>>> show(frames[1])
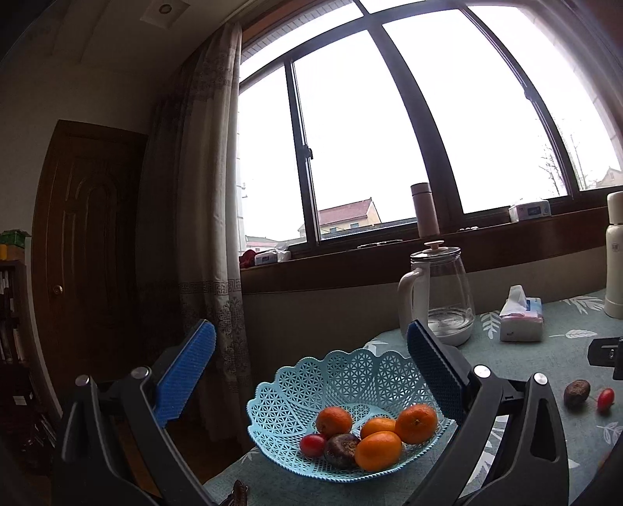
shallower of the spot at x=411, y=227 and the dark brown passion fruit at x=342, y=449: dark brown passion fruit at x=342, y=449
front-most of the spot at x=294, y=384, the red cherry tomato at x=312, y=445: red cherry tomato at x=312, y=445
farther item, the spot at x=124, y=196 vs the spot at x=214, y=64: spot at x=124, y=196
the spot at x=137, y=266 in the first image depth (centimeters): 119.8
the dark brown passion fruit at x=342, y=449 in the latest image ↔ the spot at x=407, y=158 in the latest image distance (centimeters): 89.9
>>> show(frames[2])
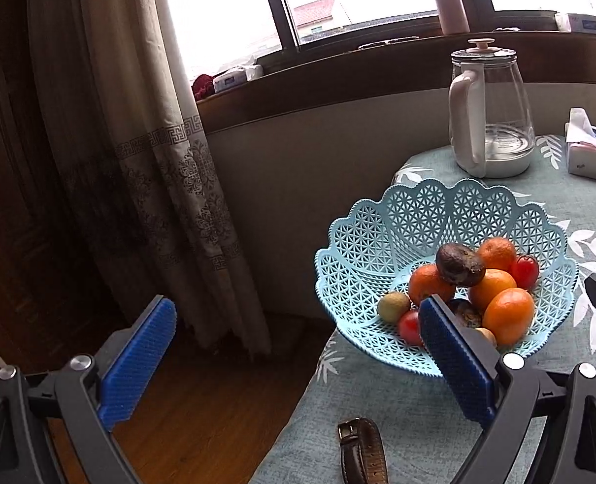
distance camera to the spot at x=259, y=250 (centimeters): 105.5
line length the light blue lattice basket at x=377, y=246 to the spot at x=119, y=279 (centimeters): 137.5
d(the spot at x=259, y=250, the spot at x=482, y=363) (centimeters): 100.3
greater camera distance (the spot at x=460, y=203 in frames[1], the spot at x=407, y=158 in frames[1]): spot at x=407, y=158 in frames[1]
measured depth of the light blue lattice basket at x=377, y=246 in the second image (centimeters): 28.8
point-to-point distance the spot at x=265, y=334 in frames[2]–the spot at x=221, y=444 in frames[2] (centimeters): 45.1
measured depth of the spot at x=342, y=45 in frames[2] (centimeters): 68.4
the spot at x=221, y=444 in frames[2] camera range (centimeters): 82.7
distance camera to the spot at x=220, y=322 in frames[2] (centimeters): 117.6
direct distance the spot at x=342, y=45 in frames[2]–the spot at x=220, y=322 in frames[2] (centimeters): 107.5
